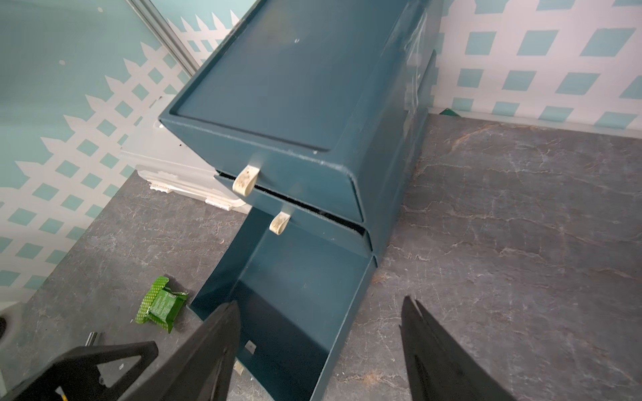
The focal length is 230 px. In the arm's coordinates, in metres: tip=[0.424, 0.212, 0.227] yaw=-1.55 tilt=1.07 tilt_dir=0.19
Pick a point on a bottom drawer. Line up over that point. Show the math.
Bottom drawer: pixel (295, 280)
Where the gripper would land: (369, 341)
Offset right in the image ≈ -0.097 m
Offset up in the image ≈ 0.070 m
Image right, in the arm's axes = (cos(yaw), sin(yaw)) = (cos(-1.55), sin(-1.55)) = (0.021, -1.000)
Image up, in the arm's axes = (-sin(yaw), cos(yaw)) = (1.000, 0.021)
Move = offset right × image right + offset up × image up = -0.097 × (0.021, -1.000) + 0.070 × (1.000, 0.021) = (0.068, 0.098) m
Goal = tip + move = (0.424, 0.212) + (0.068, 0.098) = (0.492, 0.310) m
Distance to move = √(0.068² + 0.098²) = 0.119 m
Lined up already (within 0.02 m)? 0.119 ≥ 0.02, so no
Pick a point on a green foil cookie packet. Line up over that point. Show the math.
Green foil cookie packet: pixel (161, 305)
Where the gripper would land: (369, 341)
Offset right in the image ≈ -0.318 m
Offset up in the image ≈ 0.045 m
Image right, in the arm's axes = (cos(yaw), sin(yaw)) = (cos(-1.55), sin(-1.55)) = (0.021, -1.000)
Image up, in the arm's axes = (-sin(yaw), cos(yaw)) = (1.000, 0.021)
Move = offset right × image right + offset up × image up = -0.318 × (0.021, -1.000) + 0.045 × (1.000, 0.021) = (0.038, 0.319) m
Goal = tip + move = (0.424, 0.212) + (0.038, 0.319) = (0.462, 0.531) m
Distance to move = √(0.038² + 0.319²) = 0.321 m
Lined up already (within 0.02 m)? 0.321 ≥ 0.02, so no
